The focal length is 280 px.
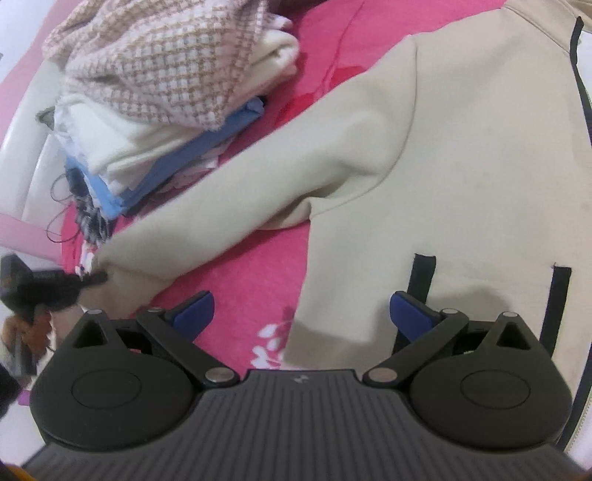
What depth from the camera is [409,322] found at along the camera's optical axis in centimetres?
10.6

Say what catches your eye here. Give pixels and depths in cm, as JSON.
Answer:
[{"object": "cream sweatshirt", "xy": [462, 177], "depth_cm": 14.4}, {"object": "pink floral bed", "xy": [251, 281], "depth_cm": 22.5}]

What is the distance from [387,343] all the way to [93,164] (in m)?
0.331

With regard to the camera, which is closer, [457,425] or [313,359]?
[457,425]

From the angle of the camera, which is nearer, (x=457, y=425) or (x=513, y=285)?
(x=457, y=425)

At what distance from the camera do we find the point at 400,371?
60 mm

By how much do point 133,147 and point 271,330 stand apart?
0.230 metres

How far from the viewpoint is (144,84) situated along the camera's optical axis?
0.664 feet

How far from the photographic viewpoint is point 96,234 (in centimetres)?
45.4

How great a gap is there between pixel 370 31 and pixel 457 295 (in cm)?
26.1

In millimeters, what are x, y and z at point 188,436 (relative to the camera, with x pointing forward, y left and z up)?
(39, 21, -37)

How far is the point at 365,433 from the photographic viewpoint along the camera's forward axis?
4.2 centimetres

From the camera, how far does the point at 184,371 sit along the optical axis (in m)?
0.062

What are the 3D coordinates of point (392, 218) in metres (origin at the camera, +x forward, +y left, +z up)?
(0.164, -0.056, 0.013)

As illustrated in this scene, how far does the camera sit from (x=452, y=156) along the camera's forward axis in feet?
0.490

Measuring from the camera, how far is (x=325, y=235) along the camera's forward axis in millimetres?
185

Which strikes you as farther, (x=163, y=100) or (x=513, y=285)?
(x=163, y=100)

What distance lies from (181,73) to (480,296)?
28.3cm
